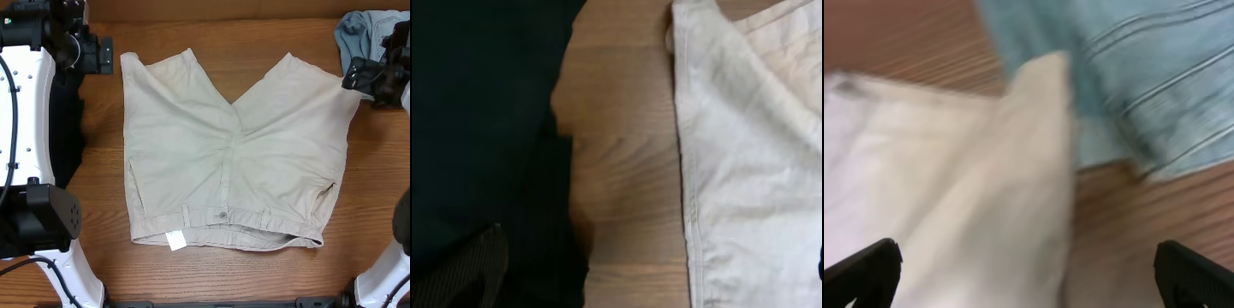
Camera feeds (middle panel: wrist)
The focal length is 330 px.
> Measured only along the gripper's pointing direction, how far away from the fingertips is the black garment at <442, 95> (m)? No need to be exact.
0.20 metres
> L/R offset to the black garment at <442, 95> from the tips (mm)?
197 millimetres to the left
